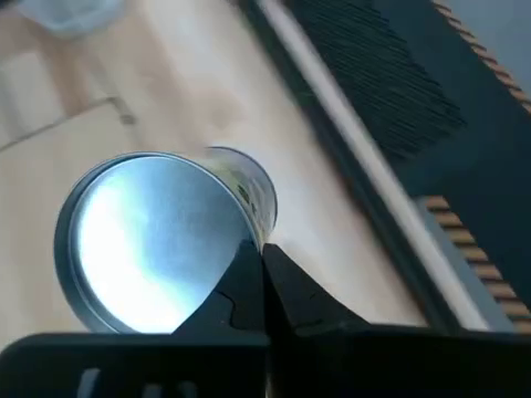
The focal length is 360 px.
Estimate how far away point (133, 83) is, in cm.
40.3
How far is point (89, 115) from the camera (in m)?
0.374
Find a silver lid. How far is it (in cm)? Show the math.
Location: (159, 230)
Edge pixels: (84, 321), (202, 170)
Apparent size = sqrt((202 - 84)^2 + (321 - 170)^2) = 192 px
Physical size: about 6.6 cm
Distance from the camera = focal length * physical size / apparent size = 360 * 6.6 / 192 = 12.4 cm
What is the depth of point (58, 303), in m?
0.310
